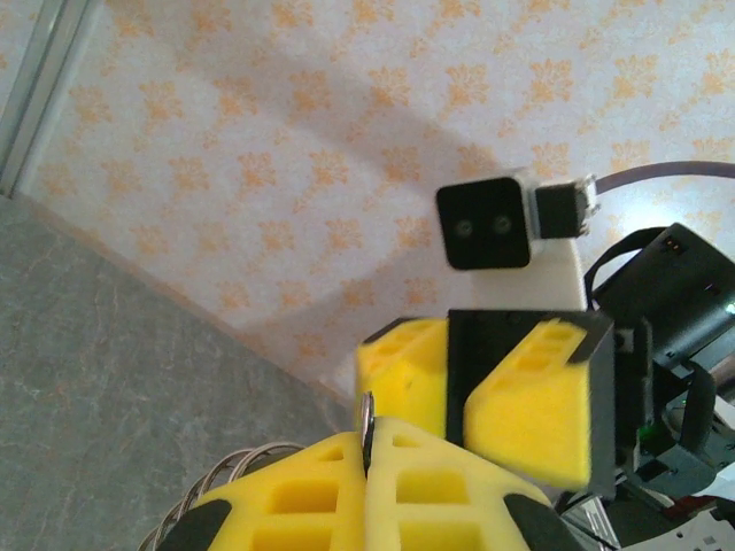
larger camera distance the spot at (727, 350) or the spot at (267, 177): the spot at (267, 177)
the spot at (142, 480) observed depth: 440 mm
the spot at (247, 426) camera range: 570 mm
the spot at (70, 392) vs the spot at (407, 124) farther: the spot at (407, 124)
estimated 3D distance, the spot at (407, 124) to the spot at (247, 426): 427 mm
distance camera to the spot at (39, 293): 513 mm
